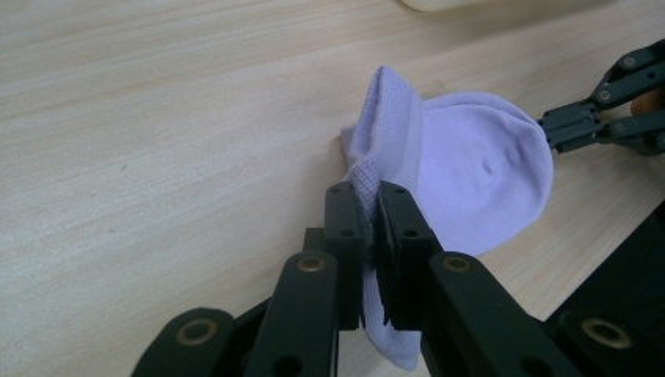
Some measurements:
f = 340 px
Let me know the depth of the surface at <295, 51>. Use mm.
about 173 mm
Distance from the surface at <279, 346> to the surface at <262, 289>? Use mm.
about 94 mm
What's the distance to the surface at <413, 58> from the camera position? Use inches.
about 8.1 in
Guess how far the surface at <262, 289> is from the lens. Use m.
about 0.141 m
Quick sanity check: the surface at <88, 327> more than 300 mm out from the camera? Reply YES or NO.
NO
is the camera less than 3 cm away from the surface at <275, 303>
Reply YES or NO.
NO
